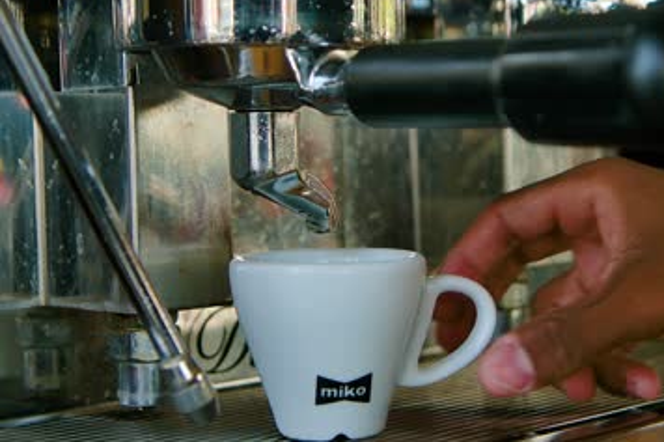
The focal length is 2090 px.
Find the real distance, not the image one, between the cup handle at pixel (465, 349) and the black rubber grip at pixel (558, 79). 16.4 centimetres
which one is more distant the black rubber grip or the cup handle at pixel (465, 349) the cup handle
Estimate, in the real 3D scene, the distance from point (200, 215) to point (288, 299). 9.5 centimetres
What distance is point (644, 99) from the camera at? 54.4 centimetres
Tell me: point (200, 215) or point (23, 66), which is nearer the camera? point (23, 66)
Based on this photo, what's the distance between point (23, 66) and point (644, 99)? 17.7 centimetres
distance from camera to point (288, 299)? 65.5 centimetres
